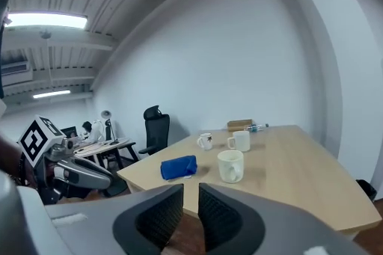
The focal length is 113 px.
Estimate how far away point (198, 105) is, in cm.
128.3
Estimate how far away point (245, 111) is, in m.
1.044
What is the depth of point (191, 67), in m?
1.196
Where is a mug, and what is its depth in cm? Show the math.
Position in the image: (230, 164)
Edge pixels: (218, 167), (243, 167)
Size in the image = 243 − 218 = 25 px
True size ≈ 8.0 cm
Distance = focal length × true size ÷ size in the image = 113 × 8.0 ÷ 25 = 36.2 cm
